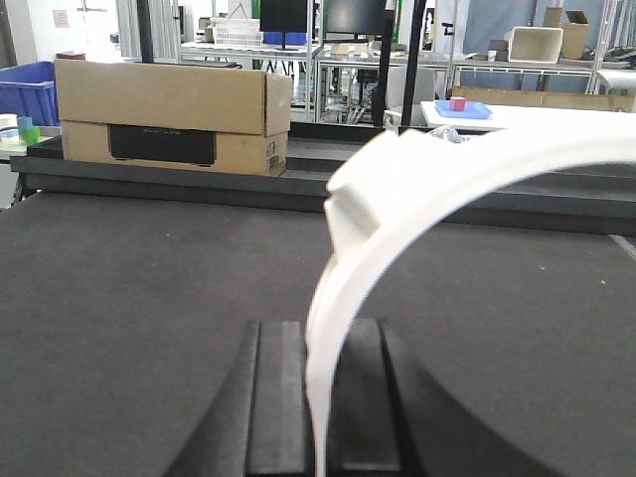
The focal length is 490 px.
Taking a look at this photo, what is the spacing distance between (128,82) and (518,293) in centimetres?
84.7

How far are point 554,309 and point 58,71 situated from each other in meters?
1.037

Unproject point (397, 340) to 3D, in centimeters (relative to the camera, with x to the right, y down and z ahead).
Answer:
(1.7, 2.4, 10.1)

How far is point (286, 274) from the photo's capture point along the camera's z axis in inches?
32.06

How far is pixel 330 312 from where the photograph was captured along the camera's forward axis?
83 millimetres

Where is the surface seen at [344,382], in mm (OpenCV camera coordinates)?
(5, 29, 89)

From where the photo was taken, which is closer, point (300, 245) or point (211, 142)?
point (300, 245)

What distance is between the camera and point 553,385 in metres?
0.598

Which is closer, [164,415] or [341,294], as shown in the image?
[341,294]

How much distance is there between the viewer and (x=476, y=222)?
3.322 feet

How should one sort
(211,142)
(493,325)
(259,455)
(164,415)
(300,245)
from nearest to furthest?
(259,455)
(164,415)
(493,325)
(300,245)
(211,142)

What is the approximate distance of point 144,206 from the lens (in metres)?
1.061

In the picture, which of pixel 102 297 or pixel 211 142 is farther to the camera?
pixel 211 142

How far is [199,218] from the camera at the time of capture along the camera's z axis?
1.013 metres

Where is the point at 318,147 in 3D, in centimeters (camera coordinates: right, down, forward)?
(0.6, -26.0, 171.8)

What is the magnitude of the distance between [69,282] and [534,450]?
681mm

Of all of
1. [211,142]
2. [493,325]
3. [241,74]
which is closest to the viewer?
[493,325]

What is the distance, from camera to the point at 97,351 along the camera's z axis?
24.79 inches

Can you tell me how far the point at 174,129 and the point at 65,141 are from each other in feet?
0.825

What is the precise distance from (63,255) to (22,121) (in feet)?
3.025

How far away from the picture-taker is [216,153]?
3.469ft

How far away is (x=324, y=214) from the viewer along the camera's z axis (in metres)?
1.046

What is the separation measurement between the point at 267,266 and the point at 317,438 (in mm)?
764
